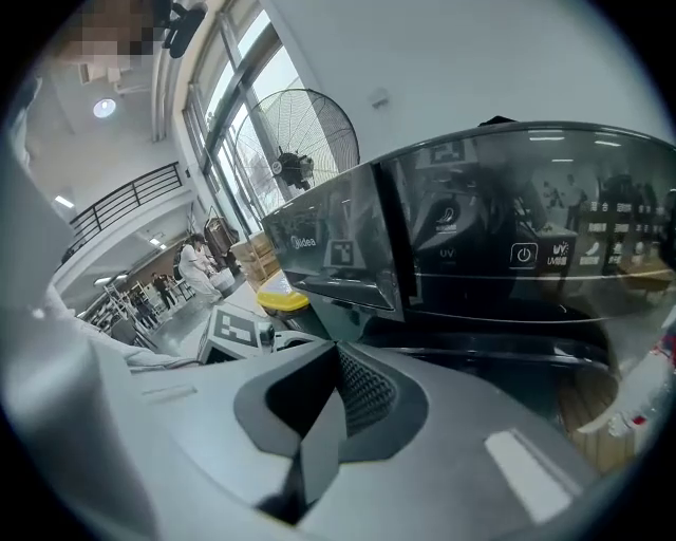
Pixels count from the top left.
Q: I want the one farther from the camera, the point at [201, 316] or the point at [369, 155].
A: point at [201, 316]
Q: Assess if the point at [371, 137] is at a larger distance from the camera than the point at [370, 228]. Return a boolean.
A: true
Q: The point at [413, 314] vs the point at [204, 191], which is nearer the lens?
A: point at [413, 314]
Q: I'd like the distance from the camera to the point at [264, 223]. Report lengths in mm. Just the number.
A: 223
